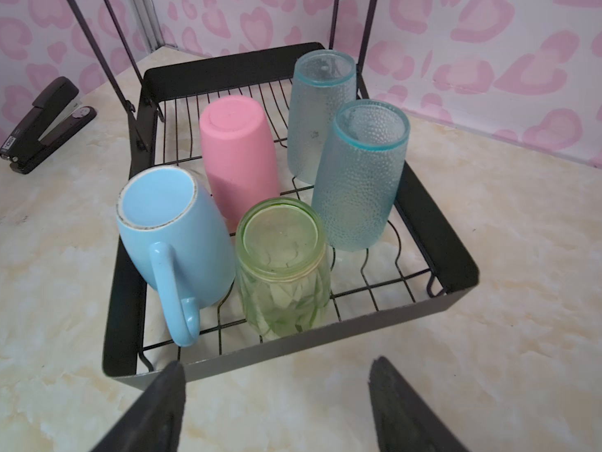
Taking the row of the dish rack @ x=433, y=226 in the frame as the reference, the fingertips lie below it.
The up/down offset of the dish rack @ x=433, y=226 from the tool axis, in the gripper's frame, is 35 mm down.
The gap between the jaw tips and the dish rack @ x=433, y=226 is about 227 mm.
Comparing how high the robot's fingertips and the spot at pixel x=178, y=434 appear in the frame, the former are higher.
